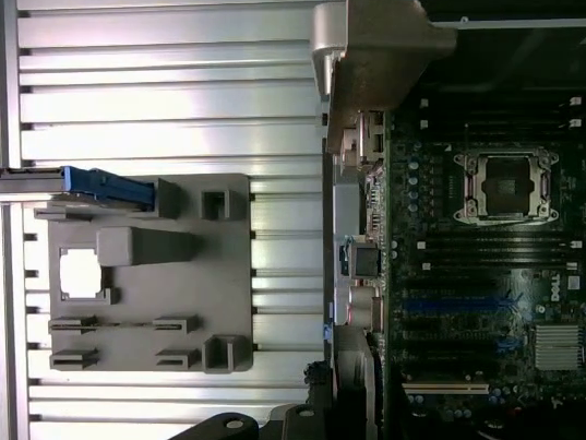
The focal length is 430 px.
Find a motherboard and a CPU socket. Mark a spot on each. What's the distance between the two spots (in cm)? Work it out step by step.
Motherboard: pixel (512, 216), depth ≈ 41.9 cm
CPU socket: pixel (507, 191), depth ≈ 41.8 cm
Gap across the image ≈ 2.5 cm
Depth gap = 41.9 − 41.8 = 0.1 cm
Straight-line distance = √(gap across the image² + depth gap²) = √(2.5² + 0.1²) = 2.5 cm
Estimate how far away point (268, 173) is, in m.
0.450
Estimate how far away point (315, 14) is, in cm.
28.2
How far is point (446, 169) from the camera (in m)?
0.422
